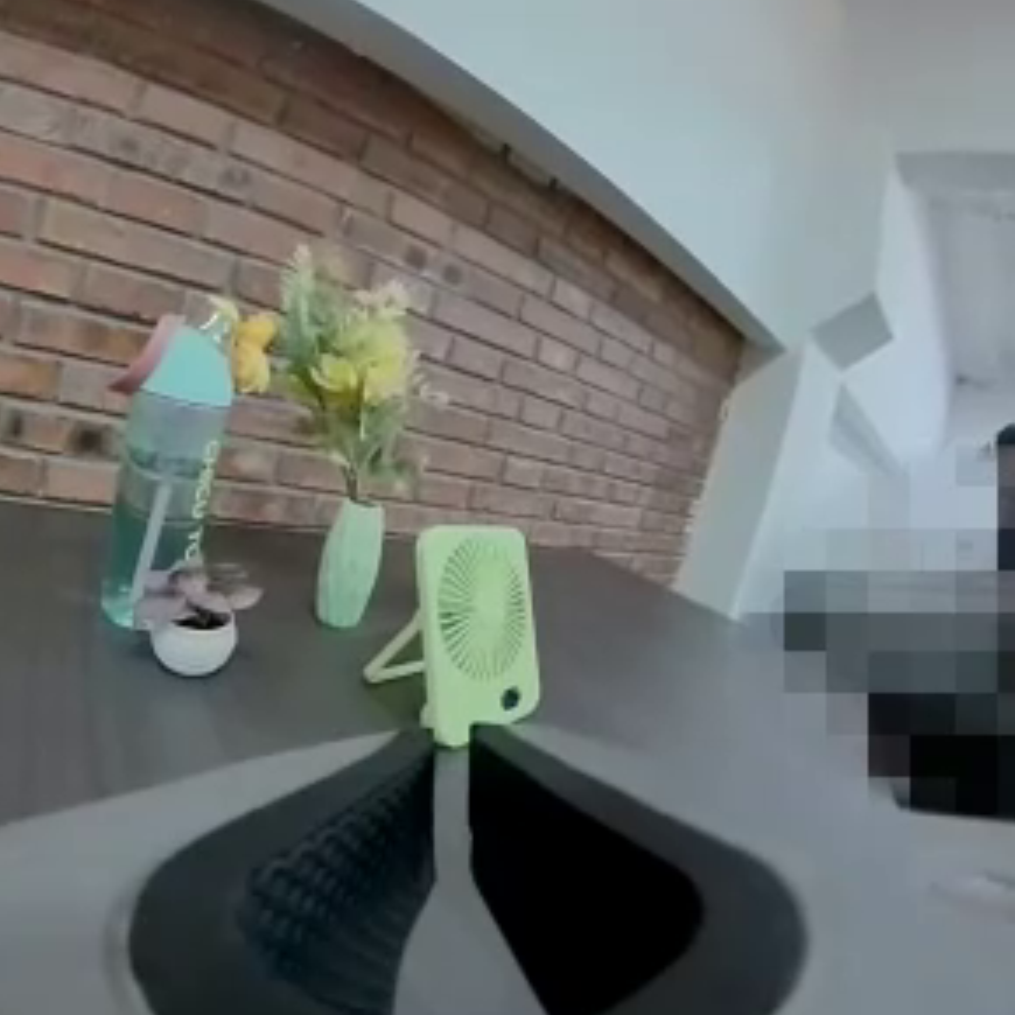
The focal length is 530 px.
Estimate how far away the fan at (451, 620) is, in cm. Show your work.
True size ≈ 16.1 cm
Endpoints: (451, 526), (451, 743)
Apparent size = 743 − 526 = 217 px
Distance = focal length × true size ÷ apparent size = 530 × 16.1 ÷ 217 = 39.3 cm
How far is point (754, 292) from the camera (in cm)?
116.3
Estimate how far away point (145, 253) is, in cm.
55.9
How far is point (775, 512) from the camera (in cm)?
141.4
